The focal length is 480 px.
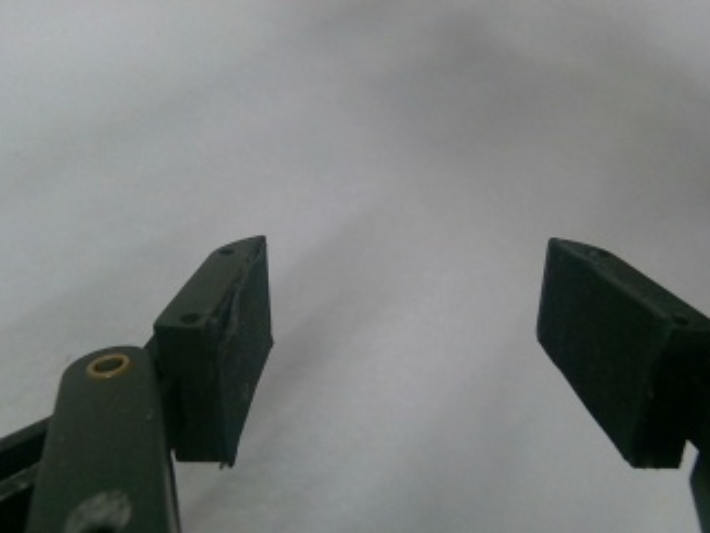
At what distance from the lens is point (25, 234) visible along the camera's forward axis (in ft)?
0.445

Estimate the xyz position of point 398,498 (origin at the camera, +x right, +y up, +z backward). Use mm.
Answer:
(12, -66, -136)

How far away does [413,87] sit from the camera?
0.206m

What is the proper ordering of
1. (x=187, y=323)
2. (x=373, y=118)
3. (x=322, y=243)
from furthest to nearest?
(x=373, y=118), (x=322, y=243), (x=187, y=323)

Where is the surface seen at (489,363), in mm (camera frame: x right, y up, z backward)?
(45, -33, -162)

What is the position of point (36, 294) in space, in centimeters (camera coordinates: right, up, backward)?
(-8.6, -0.8, -13.0)

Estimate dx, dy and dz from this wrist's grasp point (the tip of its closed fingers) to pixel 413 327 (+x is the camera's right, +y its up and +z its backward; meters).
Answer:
(0.009, -0.018, -0.048)

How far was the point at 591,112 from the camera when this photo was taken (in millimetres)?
235

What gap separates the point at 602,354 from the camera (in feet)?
0.272

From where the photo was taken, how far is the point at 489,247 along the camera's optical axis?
0.597 feet

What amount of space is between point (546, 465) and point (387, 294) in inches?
2.94

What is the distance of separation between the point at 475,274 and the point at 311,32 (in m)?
0.121

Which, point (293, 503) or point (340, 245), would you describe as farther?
point (340, 245)

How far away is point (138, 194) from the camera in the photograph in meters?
0.150

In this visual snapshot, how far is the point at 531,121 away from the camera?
21.9 centimetres

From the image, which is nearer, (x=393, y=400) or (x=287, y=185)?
(x=393, y=400)

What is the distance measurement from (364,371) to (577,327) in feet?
0.237

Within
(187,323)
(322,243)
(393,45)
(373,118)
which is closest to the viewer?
(187,323)

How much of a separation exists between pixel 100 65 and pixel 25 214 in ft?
0.201

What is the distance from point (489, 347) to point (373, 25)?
0.149m

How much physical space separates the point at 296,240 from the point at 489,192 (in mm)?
84

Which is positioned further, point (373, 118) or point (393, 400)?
point (373, 118)

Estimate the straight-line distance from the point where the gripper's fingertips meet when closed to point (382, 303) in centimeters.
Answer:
4.9

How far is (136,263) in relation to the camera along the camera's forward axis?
0.141 meters

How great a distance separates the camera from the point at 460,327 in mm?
164

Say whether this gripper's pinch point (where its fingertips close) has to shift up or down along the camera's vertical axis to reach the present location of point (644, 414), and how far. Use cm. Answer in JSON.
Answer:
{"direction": "down", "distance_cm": 2.0}

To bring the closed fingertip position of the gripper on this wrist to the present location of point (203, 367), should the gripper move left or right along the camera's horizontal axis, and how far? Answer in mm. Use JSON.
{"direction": "left", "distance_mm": 32}
